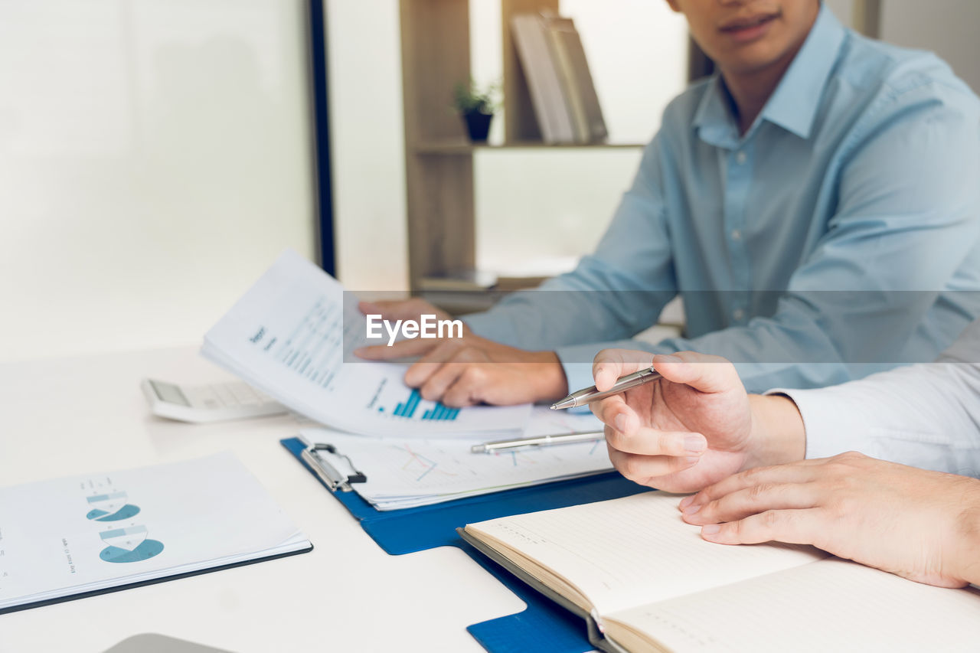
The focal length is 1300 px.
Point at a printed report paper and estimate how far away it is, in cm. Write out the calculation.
Location: (315, 365)
Edges: (233, 309), (518, 432)
Size in the image = √((518 − 233)² + (432 − 309)²) = 310 px
Real size ≈ 28.6 cm
Depth = focal length × real size ÷ size in the image = 1300 × 28.6 ÷ 310 = 119.9 cm
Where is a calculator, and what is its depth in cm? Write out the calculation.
Location: (209, 400)
Edges: (144, 394), (285, 408)
Size in the image = √((285 − 144)² + (408 − 394)²) = 142 px
Real size ≈ 13.9 cm
Depth = focal length × real size ÷ size in the image = 1300 × 13.9 ÷ 142 = 127.3 cm
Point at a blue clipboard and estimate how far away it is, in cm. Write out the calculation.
Location: (465, 510)
Edges: (280, 440), (583, 622)
Size in the image = √((583 − 280)² + (622 − 440)²) = 353 px
Real size ≈ 25.8 cm
Depth = focal length × real size ÷ size in the image = 1300 × 25.8 ÷ 353 = 95.0 cm
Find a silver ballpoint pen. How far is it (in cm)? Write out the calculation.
Location: (537, 441)
Edges: (469, 449), (605, 435)
Size in the image = √((605 − 469)² + (449 − 435)²) = 137 px
Real size ≈ 11.6 cm
Depth = focal length × real size ÷ size in the image = 1300 × 11.6 ÷ 137 = 110.1 cm
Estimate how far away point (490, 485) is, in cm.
101.3
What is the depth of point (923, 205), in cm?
130.4
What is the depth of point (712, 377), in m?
0.93
